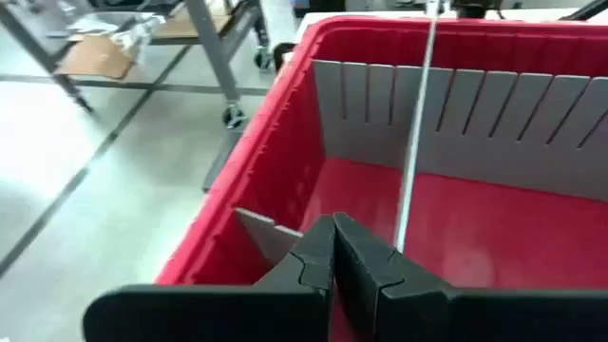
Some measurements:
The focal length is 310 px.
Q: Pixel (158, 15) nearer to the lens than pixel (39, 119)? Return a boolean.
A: True
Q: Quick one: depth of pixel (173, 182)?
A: 163 centimeters
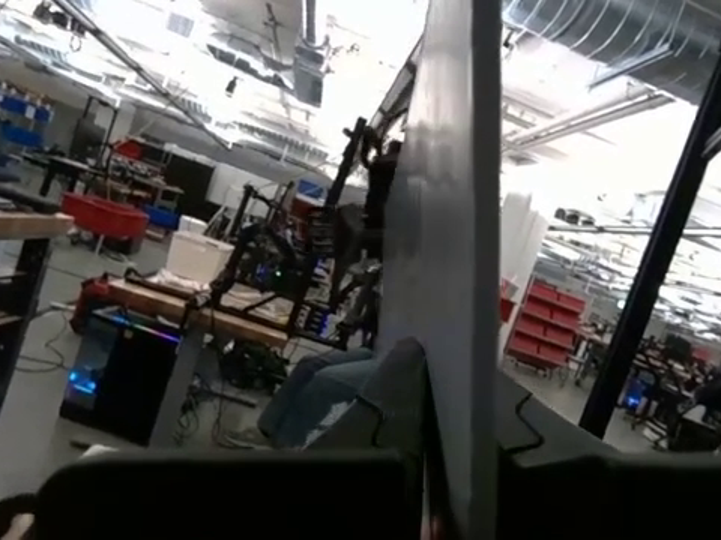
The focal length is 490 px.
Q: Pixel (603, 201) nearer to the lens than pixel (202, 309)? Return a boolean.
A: False
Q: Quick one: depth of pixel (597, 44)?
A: 239 centimeters
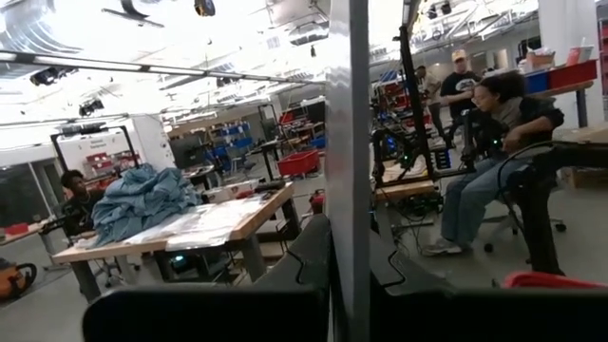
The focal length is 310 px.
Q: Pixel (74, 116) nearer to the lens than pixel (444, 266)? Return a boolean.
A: False
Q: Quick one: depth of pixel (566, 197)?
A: 290 centimeters
